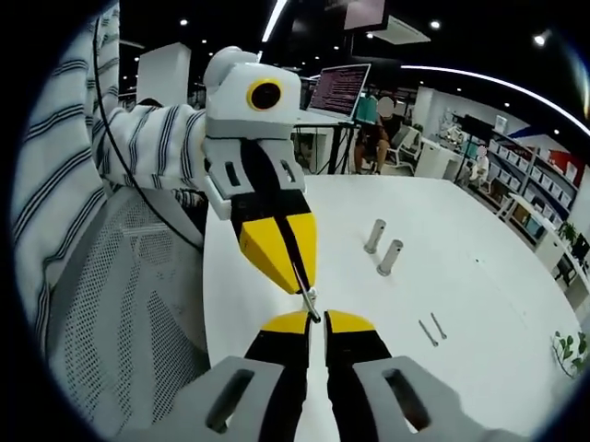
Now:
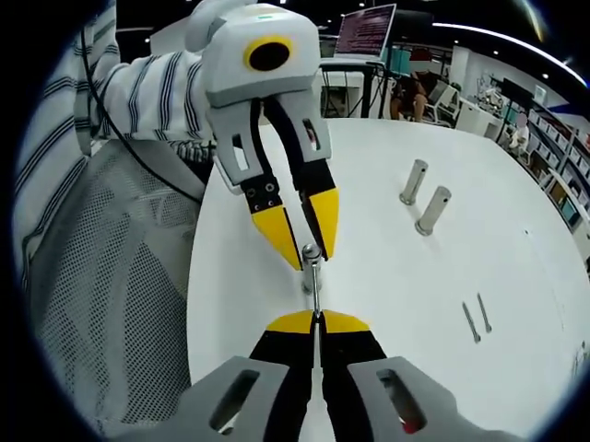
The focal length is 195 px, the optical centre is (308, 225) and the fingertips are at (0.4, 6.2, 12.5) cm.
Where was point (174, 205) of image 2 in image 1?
[178, 248]
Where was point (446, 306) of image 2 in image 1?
[405, 323]
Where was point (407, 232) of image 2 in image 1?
[370, 274]
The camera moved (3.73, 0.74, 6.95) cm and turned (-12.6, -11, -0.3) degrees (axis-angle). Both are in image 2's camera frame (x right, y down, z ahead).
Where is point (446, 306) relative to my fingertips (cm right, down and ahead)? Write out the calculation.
In image 1: (405, 323)
Lens distortion: too large to triangulate
Estimated depth ≈ 15.4 cm
Right of the camera ≈ 14.6 cm
Down from the camera ≈ 8.5 cm
Offset = (right, down, depth) - fingertips = (14.6, 8.5, 15.4) - (0.4, 6.2, 12.5) = (14.2, 2.3, 2.9) cm
Would the fingertips close on that exact spot? no
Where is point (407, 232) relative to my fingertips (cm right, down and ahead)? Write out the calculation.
In image 1: (370, 274)
Lens distortion: small
Without the rotation = (370, 274) rotated by (12.6, 11, 0.3) degrees = (412, 233)
Shift in x = 412 - 407 = 5 px, too small to triangulate
Estimated depth ≈ 22.0 cm
Right of the camera ≈ 12.3 cm
Down from the camera ≈ 0.9 cm
Offset = (right, down, depth) - fingertips = (12.3, 0.9, 22.0) - (0.4, 6.2, 12.5) = (11.9, -5.3, 9.5) cm
Would the fingertips close on that exact spot? no
